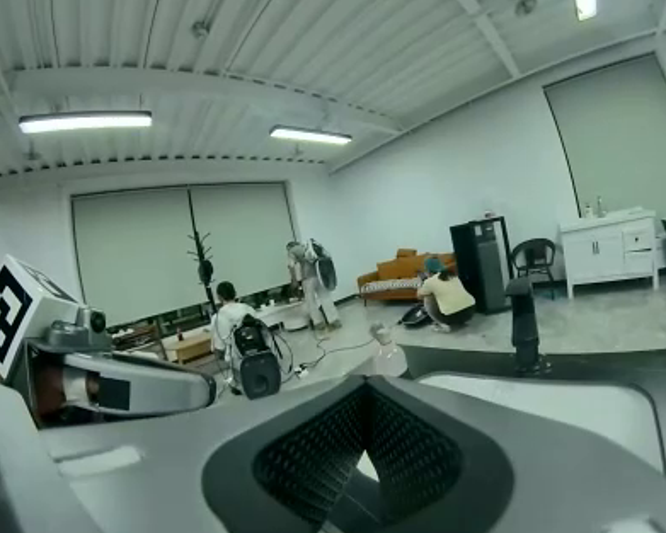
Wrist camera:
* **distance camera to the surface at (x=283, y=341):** 3.3 m
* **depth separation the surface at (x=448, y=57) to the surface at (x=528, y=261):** 0.5 m
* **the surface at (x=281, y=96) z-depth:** 2.4 m
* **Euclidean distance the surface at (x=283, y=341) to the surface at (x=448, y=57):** 3.9 m
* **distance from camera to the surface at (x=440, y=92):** 2.8 m
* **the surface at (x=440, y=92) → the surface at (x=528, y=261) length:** 2.5 m
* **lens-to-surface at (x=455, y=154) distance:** 3.2 m
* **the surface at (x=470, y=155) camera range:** 3.0 m
